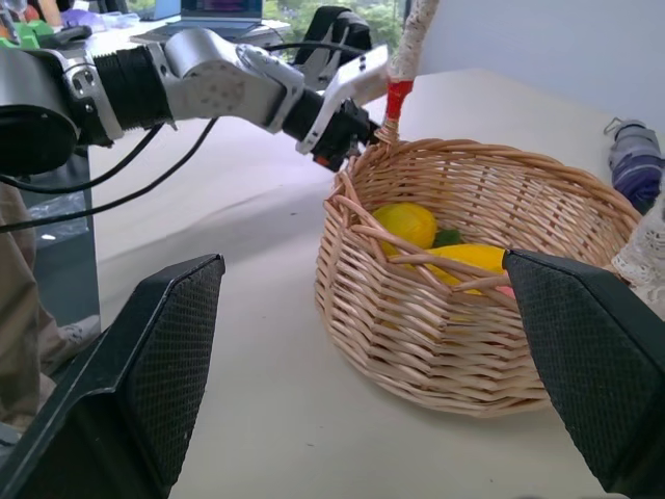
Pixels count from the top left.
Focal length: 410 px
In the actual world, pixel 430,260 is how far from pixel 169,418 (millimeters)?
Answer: Roughly 146mm in a straight line.
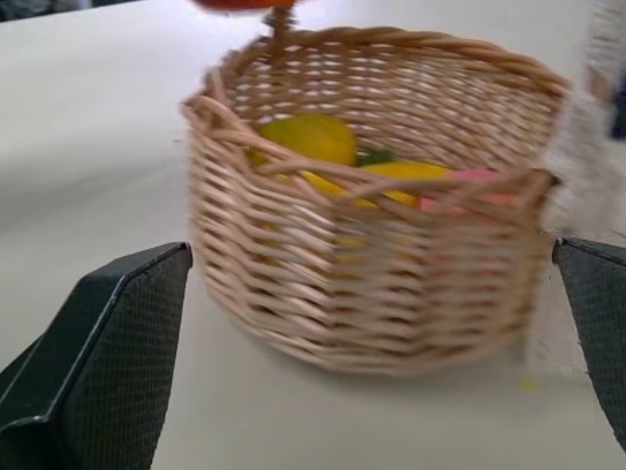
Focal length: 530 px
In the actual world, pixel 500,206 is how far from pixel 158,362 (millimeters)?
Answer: Roughly 137mm in a straight line.
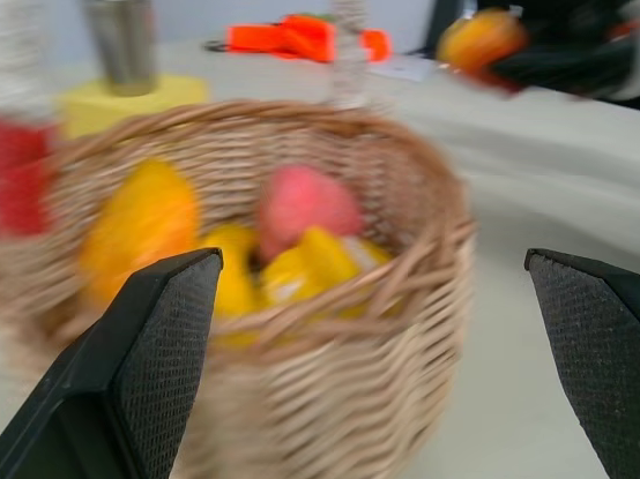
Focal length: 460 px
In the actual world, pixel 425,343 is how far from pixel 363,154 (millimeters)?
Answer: Roughly 131mm in a straight line.
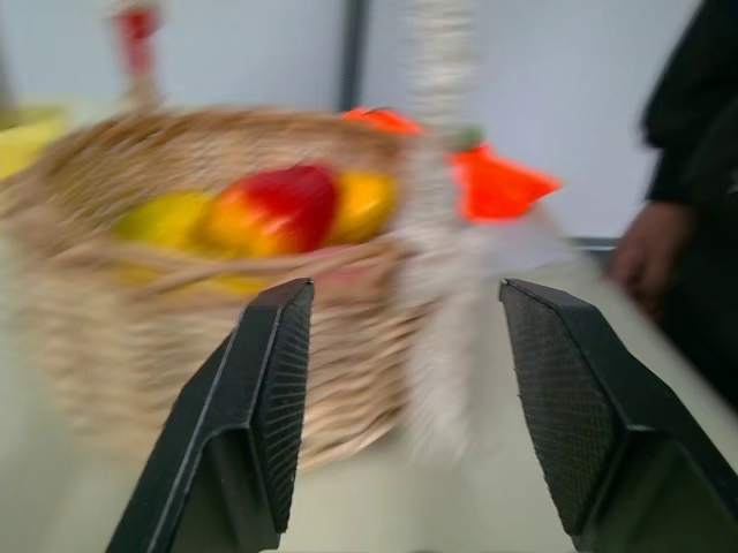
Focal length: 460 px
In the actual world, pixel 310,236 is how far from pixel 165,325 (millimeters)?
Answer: Roughly 81mm in a straight line.
